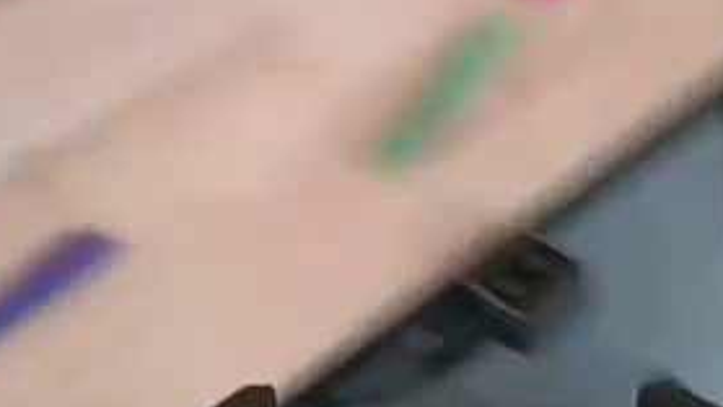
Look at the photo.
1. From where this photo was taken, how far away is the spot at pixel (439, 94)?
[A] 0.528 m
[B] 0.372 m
[B] 0.372 m
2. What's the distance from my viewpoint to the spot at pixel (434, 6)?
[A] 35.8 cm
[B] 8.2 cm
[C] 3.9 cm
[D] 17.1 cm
[A] 35.8 cm
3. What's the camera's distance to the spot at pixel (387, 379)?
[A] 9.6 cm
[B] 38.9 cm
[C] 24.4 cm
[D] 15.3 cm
[B] 38.9 cm
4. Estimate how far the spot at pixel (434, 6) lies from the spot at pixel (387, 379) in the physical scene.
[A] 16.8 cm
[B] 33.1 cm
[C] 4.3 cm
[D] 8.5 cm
[A] 16.8 cm
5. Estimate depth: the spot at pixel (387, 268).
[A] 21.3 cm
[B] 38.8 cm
[B] 38.8 cm
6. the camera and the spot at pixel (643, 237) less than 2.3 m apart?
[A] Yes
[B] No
[A] Yes
